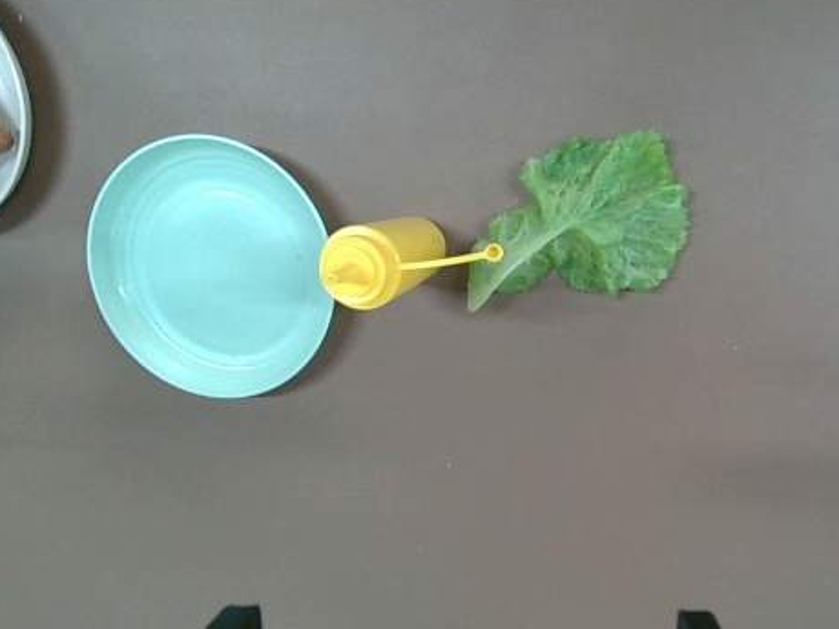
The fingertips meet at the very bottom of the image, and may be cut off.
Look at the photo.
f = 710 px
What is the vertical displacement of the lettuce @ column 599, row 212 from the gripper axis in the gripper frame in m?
Up 0.130 m.

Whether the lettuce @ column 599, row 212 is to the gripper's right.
Yes.

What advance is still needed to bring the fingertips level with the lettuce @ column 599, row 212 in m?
0.344 m.

